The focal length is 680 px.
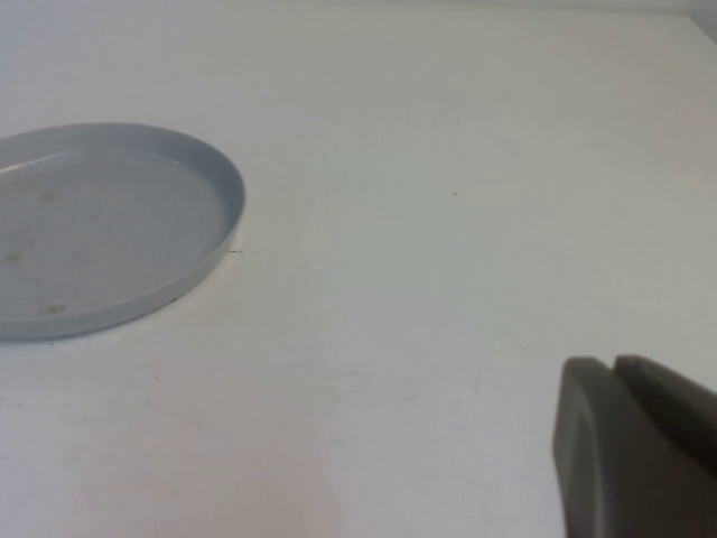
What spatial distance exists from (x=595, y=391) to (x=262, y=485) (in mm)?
183

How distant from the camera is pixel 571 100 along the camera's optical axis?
0.527 m

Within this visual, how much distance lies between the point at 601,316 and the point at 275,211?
0.189 metres

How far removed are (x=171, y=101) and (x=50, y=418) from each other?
0.294 m

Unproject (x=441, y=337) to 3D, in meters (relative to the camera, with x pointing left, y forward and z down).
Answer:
(-0.041, 0.323, 0.026)

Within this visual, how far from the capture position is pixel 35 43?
1.896ft

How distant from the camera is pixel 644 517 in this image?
6.9 centimetres

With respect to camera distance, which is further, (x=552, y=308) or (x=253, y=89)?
(x=253, y=89)

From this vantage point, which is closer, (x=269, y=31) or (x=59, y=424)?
(x=59, y=424)

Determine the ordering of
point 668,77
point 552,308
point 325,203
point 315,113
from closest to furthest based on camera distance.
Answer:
point 552,308
point 325,203
point 315,113
point 668,77

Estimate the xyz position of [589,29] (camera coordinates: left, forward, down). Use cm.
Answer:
(-22.1, 64.9, -24.0)

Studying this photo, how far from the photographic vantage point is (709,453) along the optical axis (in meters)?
0.085

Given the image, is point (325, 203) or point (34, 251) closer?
point (34, 251)

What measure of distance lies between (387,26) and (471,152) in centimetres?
23.8

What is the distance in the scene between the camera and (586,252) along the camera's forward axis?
37.9 centimetres

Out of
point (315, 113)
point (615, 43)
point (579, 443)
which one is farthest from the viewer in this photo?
point (615, 43)

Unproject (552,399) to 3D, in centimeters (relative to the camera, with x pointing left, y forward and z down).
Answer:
(-8.5, 29.6, 5.0)

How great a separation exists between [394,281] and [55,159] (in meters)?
0.232

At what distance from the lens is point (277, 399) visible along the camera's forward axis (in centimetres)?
29.0

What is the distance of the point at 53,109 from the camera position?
0.486m

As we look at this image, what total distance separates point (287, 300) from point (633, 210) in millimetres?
221

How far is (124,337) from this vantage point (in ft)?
1.035

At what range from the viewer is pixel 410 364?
0.309 meters
